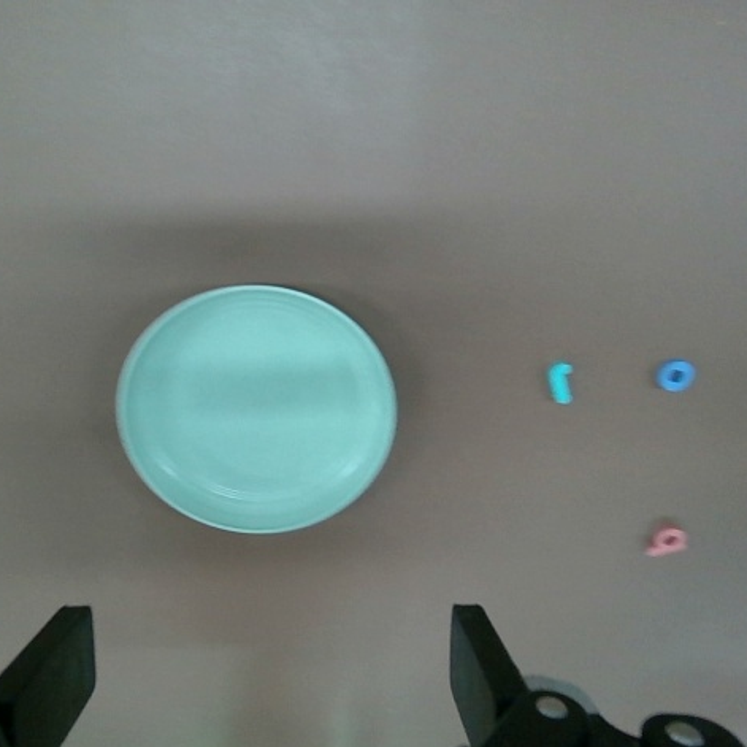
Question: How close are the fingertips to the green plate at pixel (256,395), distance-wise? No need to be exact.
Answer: 12 inches

